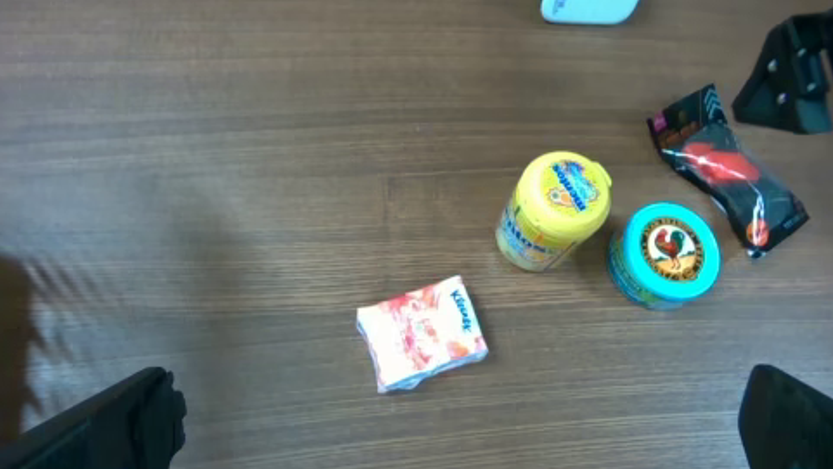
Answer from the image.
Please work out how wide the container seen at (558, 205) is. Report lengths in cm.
5.2
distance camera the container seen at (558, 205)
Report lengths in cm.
33.2
